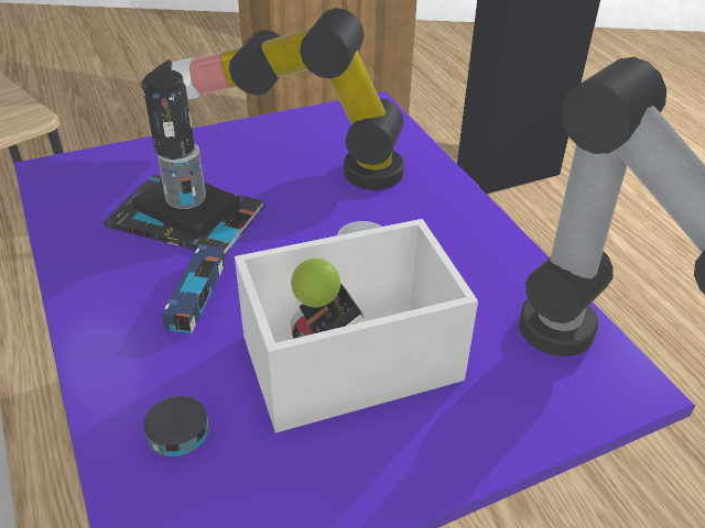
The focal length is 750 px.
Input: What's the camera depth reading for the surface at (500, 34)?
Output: Approx. 2.26 meters
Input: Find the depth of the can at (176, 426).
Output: Approx. 1.04 meters
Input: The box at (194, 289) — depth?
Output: Approx. 1.24 meters
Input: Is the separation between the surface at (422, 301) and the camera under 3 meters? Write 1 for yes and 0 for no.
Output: 1
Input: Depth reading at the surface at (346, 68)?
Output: Approx. 1.38 meters
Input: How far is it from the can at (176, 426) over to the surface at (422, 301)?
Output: Approx. 0.43 meters
